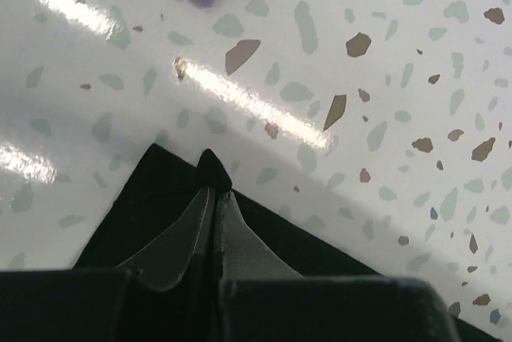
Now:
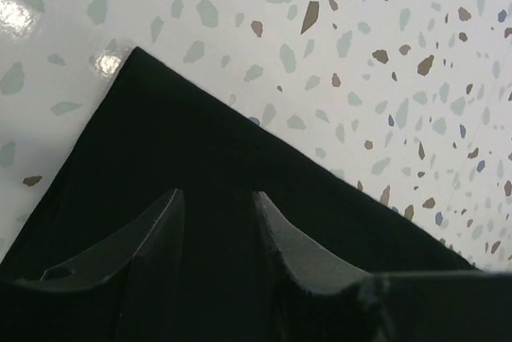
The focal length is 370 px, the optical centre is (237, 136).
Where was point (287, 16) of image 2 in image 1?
[307, 114]
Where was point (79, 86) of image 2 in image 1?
[84, 201]
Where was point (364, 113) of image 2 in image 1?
[399, 207]
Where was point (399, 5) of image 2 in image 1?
[450, 86]
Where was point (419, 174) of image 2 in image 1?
[470, 269]
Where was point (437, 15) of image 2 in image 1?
[502, 92]
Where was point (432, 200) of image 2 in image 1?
[486, 296]
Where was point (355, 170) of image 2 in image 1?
[385, 267]
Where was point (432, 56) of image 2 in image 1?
[492, 138]
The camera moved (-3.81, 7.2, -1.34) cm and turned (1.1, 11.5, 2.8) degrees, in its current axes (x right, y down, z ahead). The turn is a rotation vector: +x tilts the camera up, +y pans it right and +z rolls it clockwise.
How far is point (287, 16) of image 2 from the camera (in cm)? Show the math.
In image 1: (307, 114)
Lens distortion: small
Corrected for the turn = (307, 114) rotated by (-1.1, -11.5, -2.8) degrees = (231, 120)
Parallax in y = 120 - 16 = 104 px
Pixels from centre = 120 - 136 = -16 px
Depth = (focal length * move down - pixels from centre * move ahead) / parallax = (370 * 7.2 - (-16) * (-1.34)) / 104 = (2664 - 21.44) / 104 = 2642.56 / 104 = 25.4 cm
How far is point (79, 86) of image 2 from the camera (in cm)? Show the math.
In image 1: (84, 201)
Lens distortion: small
Corrected for the turn = (84, 201) rotated by (-1.1, -11.5, -2.8) degrees = (-9, 226)
Parallax in y = 226 - 86 = 140 px
Pixels from centre = 226 - 136 = 90 px
Depth = (focal length * move down - pixels from centre * move ahead) / parallax = (370 * 7.2 - 90 * (-1.34)) / 140 = (2664 - (-120.6)) / 140 = 2784.6 / 140 = 19.9 cm
